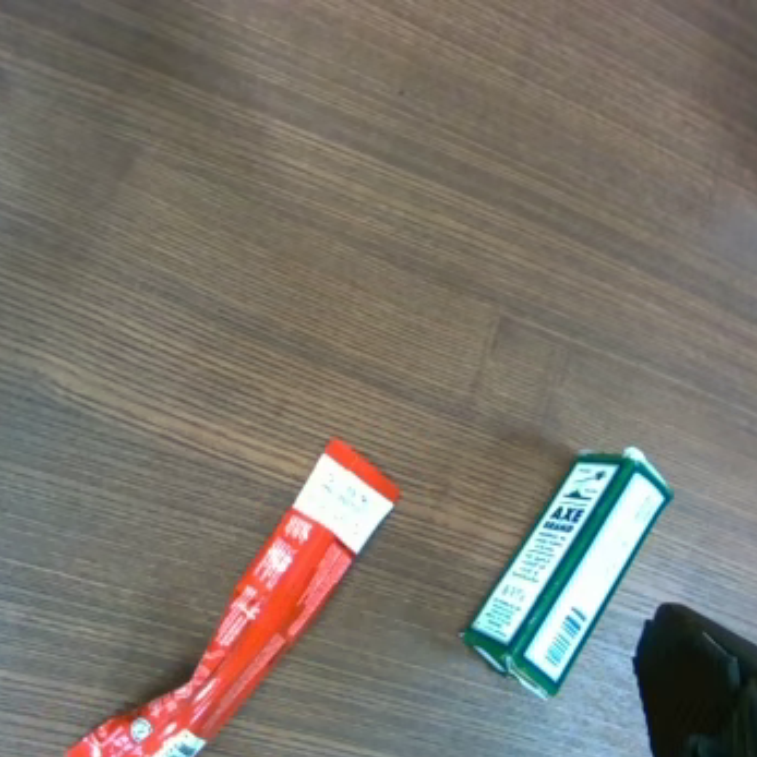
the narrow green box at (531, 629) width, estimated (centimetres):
4
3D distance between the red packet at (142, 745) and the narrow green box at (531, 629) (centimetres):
14
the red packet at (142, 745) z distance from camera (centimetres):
24
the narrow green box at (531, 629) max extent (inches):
4
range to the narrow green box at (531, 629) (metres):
0.25
